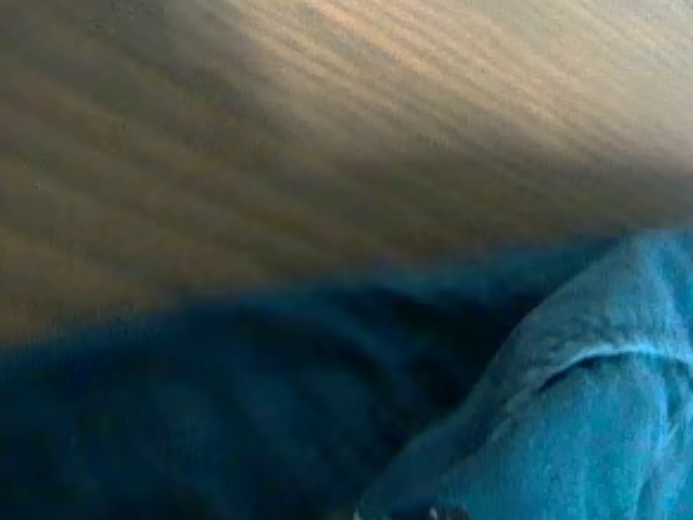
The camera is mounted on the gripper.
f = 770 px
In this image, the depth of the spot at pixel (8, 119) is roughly 0.17 meters.
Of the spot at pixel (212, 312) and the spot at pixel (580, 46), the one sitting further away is the spot at pixel (580, 46).
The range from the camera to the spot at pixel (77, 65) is 0.18 meters.
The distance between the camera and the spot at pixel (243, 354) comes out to 0.19 meters.
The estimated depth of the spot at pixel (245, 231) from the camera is 0.20 meters.
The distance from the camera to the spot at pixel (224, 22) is 0.20 meters.
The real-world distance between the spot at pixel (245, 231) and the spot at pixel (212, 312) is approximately 0.02 meters.
